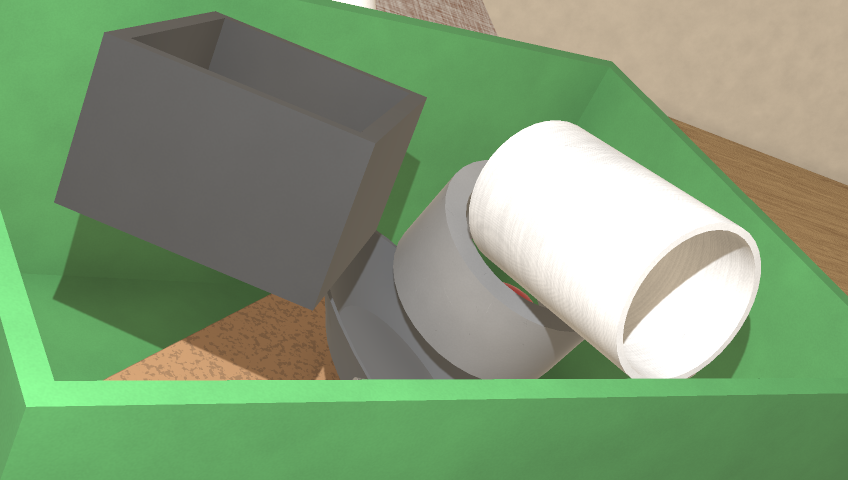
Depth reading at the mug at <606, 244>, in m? 0.449
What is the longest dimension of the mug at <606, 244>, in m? 0.125
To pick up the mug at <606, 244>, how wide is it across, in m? 0.070
